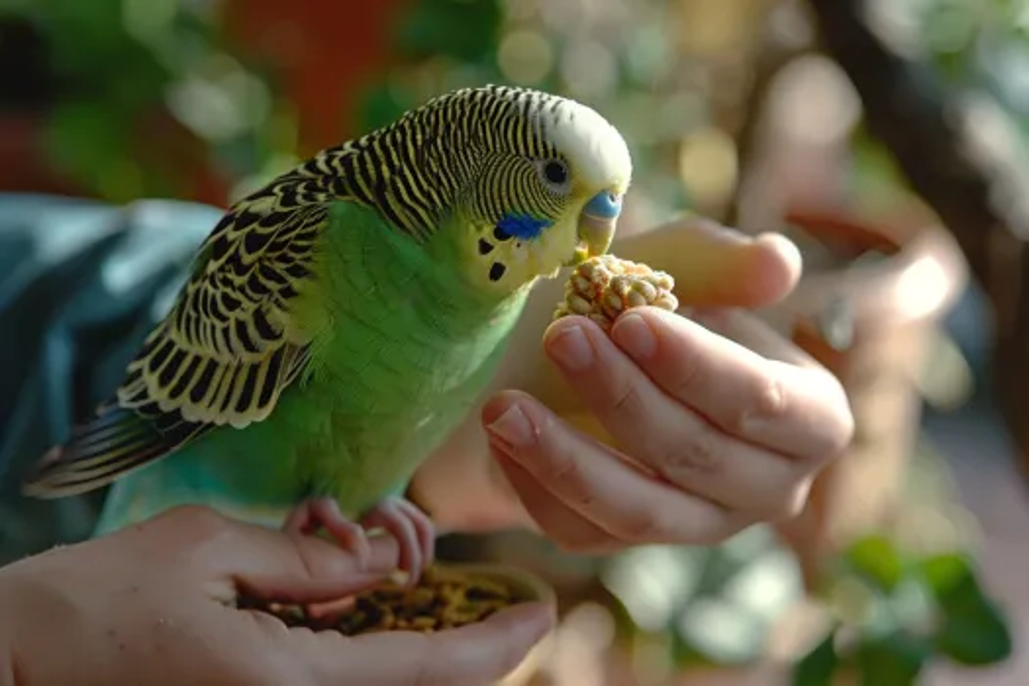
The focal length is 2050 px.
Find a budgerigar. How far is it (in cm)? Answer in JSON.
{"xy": [349, 322], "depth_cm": 48.3}
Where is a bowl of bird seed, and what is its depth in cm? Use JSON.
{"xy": [441, 598], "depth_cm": 52.6}
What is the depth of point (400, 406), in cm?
49.2
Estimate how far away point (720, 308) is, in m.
0.55
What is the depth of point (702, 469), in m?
0.52
